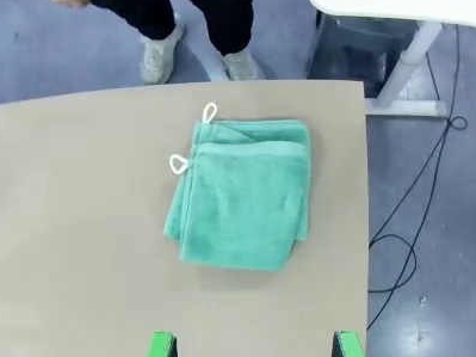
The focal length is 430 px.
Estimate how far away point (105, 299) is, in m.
0.66
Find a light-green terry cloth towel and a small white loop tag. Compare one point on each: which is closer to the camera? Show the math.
Light-green terry cloth towel: at (238, 215), depth: about 58.9 cm
Small white loop tag: at (174, 159), depth: about 65.1 cm
Compare the depths: 58.9 < 65.1
Closer: light-green terry cloth towel
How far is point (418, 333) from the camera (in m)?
1.47
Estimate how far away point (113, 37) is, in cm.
159.5
